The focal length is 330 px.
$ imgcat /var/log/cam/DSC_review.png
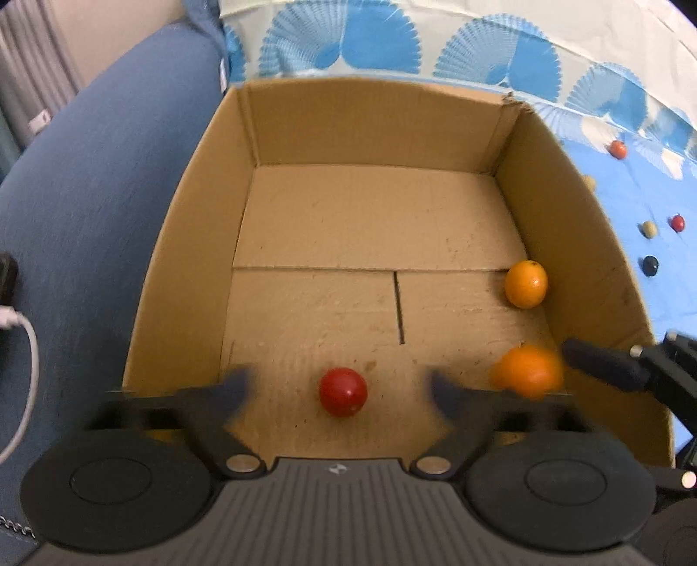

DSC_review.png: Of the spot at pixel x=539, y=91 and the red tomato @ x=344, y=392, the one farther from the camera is the spot at pixel x=539, y=91.
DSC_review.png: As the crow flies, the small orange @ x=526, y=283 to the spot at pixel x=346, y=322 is 14 cm.
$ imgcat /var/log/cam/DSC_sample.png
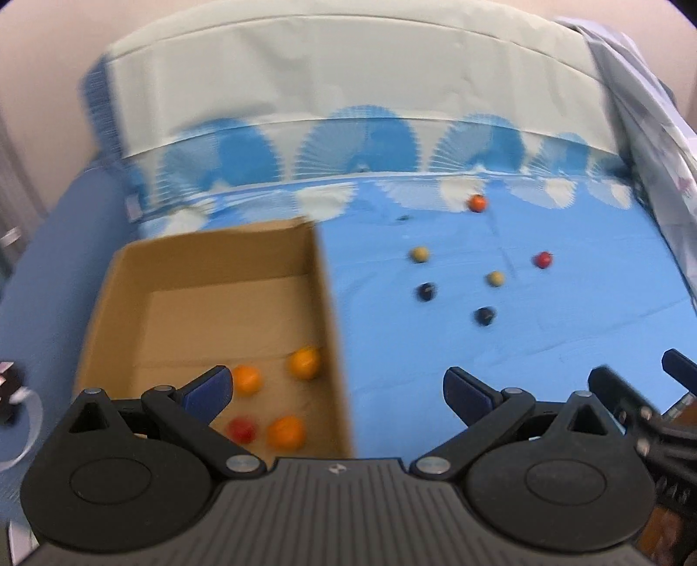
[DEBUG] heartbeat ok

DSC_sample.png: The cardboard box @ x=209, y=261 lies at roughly 43 cm from the camera.
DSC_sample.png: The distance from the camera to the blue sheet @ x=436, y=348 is 43 cm.
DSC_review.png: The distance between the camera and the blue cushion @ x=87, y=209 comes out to 17 cm.
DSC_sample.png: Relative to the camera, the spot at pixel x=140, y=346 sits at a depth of 39 cm.
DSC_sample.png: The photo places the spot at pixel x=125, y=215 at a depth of 51 cm.
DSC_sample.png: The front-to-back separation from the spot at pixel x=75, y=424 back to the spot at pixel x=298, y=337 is 35 cm.
